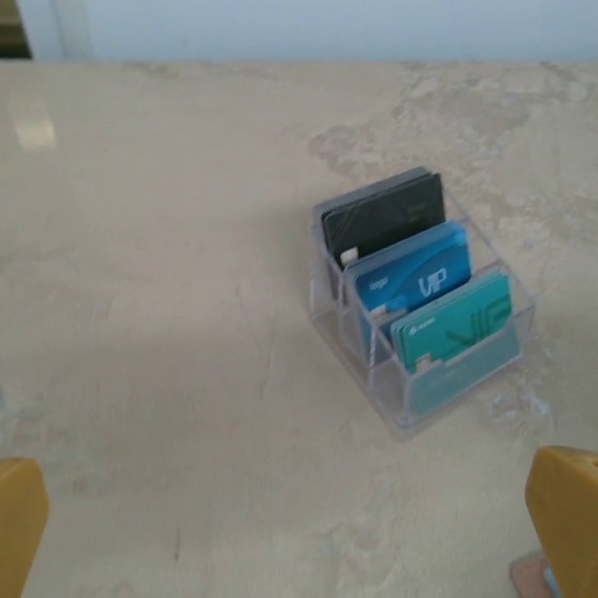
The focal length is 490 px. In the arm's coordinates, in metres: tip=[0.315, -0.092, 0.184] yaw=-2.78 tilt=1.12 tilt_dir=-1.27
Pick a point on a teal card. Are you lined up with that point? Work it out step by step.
Teal card: at (456, 330)
Where the gripper would land if lowered vertically: (238, 590)
Gap right in the image ≈ 0.116 m
Gap up in the image ≈ 0.126 m
Image right, in the arm's axes = (cos(yaw), sin(yaw)) = (cos(-2.78), sin(-2.78)) = (-0.935, -0.354)
Image up, in the arm's axes = (-sin(yaw), cos(yaw)) = (0.354, -0.935)
Move = gap right · image right + gap up · image up = 0.116 · (-0.935, -0.354) + 0.126 · (0.354, -0.935) = (-0.064, -0.159) m
New position = tip + move = (0.315, -0.092) + (-0.064, -0.159) = (0.251, -0.251) m
Length of the move = √((-0.064)² + (-0.159)²) = 0.171 m
Lined up (within 0.02 m)? 0.171 ≥ 0.02, so no
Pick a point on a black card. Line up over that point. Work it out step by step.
Black card: at (388, 214)
Where the gripper would land if lowered vertically: (238, 590)
Gap right in the image ≈ 0.075 m
Gap up in the image ≈ 0.184 m
Image right, in the arm's axes = (cos(yaw), sin(yaw)) = (cos(-2.78), sin(-2.78)) = (-0.935, -0.354)
Image up, in the arm's axes = (-sin(yaw), cos(yaw)) = (0.354, -0.935)
Move = gap right · image right + gap up · image up = 0.075 · (-0.935, -0.354) + 0.184 · (0.354, -0.935) = (-0.005, -0.199) m
New position = tip + move = (0.315, -0.092) + (-0.005, -0.199) = (0.310, -0.291) m
Length of the move = √((-0.005)² + (-0.199)²) = 0.199 m
Lined up before the move (within 0.02 m)? 0.199 ≥ 0.02, so no
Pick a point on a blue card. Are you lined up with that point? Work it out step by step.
Blue card: at (419, 277)
Where the gripper would land if lowered vertically: (238, 590)
Gap right in the image ≈ 0.094 m
Gap up in the image ≈ 0.153 m
Image right, in the arm's axes = (cos(yaw), sin(yaw)) = (cos(-2.78), sin(-2.78)) = (-0.935, -0.354)
Image up, in the arm's axes = (-sin(yaw), cos(yaw)) = (0.354, -0.935)
Move = gap right · image right + gap up · image up = 0.094 · (-0.935, -0.354) + 0.153 · (0.354, -0.935) = (-0.034, -0.176) m
New position = tip + move = (0.315, -0.092) + (-0.034, -0.176) = (0.281, -0.268) m
Length of the move = √((-0.034)² + (-0.176)²) = 0.179 m
Lined up (within 0.02 m)? 0.179 ≥ 0.02, so no
